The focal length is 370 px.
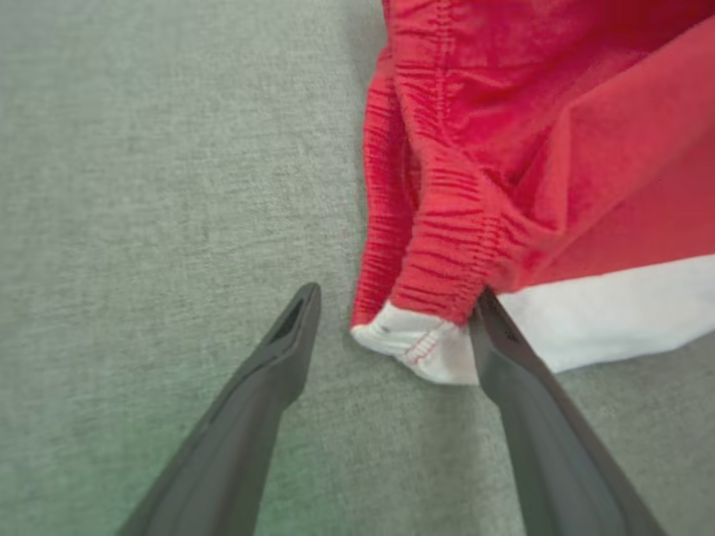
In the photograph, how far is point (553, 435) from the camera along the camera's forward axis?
6.1 centimetres

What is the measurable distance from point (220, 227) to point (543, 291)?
0.094 m

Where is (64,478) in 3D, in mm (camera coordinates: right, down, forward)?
(-64, 46, 82)

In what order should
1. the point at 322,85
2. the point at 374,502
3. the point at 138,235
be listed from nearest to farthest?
the point at 374,502 → the point at 138,235 → the point at 322,85

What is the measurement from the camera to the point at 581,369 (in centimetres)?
10.3

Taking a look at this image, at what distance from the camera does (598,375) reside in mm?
103

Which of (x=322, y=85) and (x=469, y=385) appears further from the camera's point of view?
(x=322, y=85)

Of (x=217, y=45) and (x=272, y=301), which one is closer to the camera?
(x=272, y=301)

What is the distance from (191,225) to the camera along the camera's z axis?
10.8 centimetres

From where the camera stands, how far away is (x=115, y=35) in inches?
5.81

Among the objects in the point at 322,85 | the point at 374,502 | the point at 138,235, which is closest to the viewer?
the point at 374,502

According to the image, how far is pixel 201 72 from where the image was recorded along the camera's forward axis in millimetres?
138

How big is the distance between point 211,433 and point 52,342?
2.28 inches

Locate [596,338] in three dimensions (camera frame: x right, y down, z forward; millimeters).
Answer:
(65, 19, 96)

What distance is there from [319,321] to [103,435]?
5.4 centimetres

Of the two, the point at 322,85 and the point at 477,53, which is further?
the point at 322,85

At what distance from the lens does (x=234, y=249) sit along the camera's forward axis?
0.106 metres

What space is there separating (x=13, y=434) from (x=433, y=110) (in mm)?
132

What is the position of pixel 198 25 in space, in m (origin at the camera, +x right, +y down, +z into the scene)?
(-0.068, -0.103, 0.154)

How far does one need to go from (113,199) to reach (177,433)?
0.227 ft

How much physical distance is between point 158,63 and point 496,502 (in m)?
0.182

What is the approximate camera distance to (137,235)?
10.6cm

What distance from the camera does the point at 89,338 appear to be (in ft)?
0.308
